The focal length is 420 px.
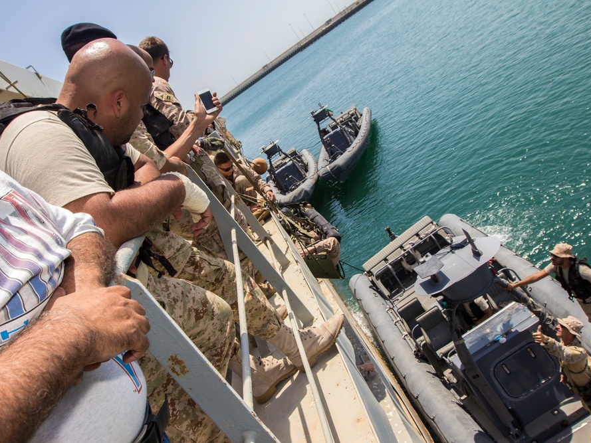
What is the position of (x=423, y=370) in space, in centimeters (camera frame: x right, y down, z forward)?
(227, 265, 749)

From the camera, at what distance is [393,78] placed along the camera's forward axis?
36.9m

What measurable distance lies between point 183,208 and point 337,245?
8.63 metres

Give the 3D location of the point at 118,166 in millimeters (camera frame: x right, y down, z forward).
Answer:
(-935, -292, 2214)

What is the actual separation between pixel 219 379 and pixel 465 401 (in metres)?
6.48

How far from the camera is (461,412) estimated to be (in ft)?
21.2

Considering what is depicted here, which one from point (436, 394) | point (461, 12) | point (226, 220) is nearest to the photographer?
point (226, 220)

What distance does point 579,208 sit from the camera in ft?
37.4

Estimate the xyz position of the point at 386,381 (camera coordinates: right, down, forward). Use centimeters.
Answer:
(103, 181, 476)

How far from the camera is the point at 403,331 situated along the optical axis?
28.0 feet

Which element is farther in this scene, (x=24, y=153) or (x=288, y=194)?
(x=288, y=194)

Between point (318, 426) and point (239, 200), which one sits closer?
point (318, 426)

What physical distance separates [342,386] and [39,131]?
256 centimetres

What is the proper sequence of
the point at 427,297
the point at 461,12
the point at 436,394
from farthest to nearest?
the point at 461,12, the point at 427,297, the point at 436,394

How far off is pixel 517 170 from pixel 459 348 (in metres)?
10.7

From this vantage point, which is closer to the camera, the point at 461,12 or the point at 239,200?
the point at 239,200

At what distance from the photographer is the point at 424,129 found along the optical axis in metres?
23.2

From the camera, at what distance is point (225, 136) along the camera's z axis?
1185 centimetres

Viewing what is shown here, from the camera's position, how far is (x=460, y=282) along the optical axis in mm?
5549

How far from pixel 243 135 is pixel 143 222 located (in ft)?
218

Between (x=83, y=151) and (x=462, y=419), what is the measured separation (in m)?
6.53

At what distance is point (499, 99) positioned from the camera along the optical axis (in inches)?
778

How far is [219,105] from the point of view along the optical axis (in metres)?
4.57
